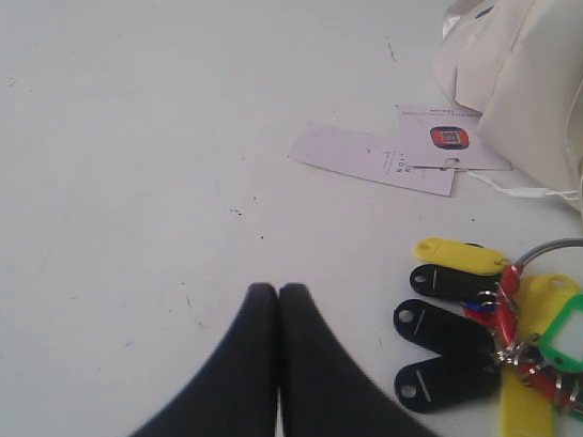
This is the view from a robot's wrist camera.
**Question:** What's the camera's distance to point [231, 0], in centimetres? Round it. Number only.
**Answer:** 54

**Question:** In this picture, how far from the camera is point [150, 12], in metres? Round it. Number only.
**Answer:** 0.53

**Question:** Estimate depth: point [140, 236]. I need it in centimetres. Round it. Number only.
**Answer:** 32

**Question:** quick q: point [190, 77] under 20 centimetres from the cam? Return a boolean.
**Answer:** False

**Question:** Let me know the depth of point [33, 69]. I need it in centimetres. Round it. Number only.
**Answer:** 46

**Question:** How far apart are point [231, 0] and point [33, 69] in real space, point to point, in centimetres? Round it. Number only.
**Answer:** 21

